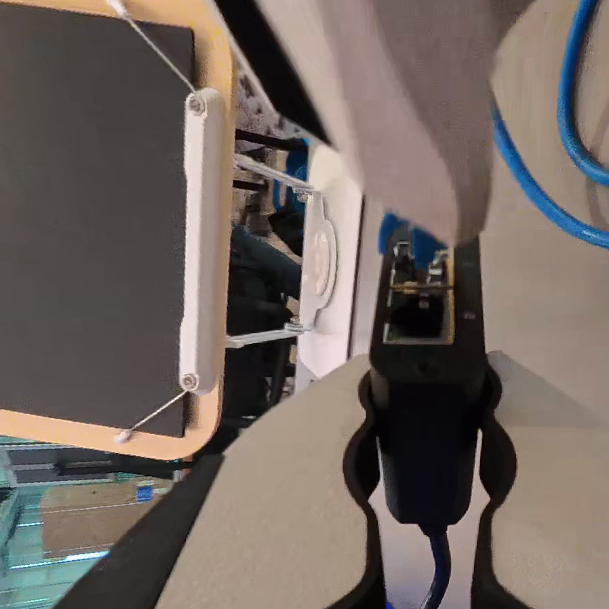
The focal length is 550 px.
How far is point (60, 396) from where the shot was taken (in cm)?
48.4

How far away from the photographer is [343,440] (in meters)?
0.10

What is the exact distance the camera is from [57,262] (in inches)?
18.62

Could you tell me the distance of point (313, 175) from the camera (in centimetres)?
62.2

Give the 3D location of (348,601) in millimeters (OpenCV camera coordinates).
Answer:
(5, 37, 64)

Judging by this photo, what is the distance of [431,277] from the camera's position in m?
0.11

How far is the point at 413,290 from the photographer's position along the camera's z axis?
108mm

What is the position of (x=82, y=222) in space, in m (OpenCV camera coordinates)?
(-0.150, -0.052, 0.463)

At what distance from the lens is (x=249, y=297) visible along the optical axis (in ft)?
6.20

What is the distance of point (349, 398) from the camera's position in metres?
0.11

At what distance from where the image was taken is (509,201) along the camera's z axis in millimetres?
276

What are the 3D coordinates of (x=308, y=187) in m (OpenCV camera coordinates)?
(0.013, -0.108, 0.577)
